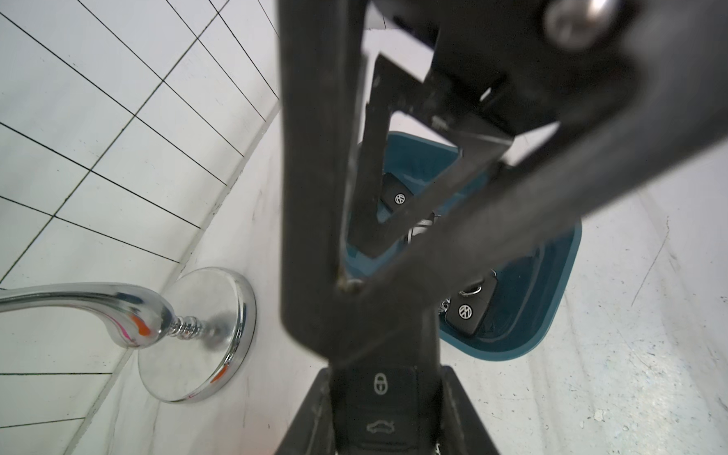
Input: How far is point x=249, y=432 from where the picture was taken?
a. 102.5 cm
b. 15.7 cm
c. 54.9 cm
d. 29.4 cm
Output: d
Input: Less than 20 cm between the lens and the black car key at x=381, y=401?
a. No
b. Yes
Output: b
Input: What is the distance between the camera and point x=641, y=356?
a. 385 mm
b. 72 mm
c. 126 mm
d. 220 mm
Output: d
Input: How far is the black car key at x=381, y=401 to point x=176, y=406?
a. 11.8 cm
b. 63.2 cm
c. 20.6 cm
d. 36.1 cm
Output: d
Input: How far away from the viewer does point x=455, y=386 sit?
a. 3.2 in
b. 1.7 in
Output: a
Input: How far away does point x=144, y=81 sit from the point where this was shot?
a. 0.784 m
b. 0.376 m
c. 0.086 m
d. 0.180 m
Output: b
